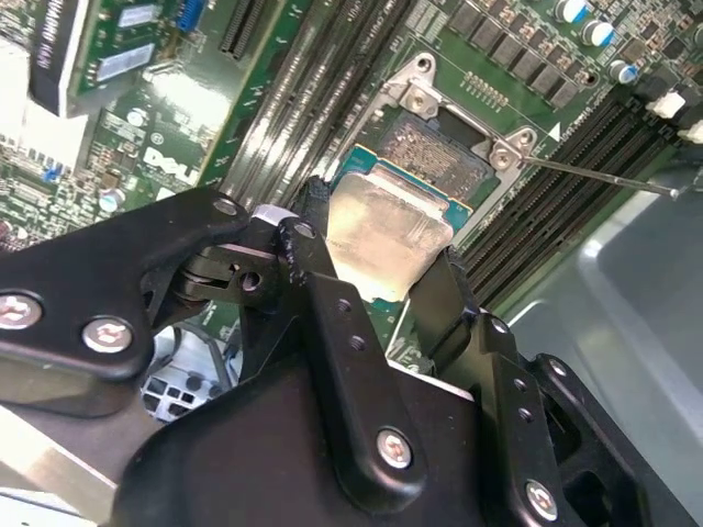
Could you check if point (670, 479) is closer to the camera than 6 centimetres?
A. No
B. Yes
A
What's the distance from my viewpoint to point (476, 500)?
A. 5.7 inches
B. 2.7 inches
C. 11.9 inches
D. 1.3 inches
B
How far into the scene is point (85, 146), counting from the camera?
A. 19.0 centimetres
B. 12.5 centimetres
A
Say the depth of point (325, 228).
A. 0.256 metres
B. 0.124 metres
B
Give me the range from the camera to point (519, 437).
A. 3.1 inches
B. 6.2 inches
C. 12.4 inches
A
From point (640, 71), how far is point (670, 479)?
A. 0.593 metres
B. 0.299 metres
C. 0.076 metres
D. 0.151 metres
D
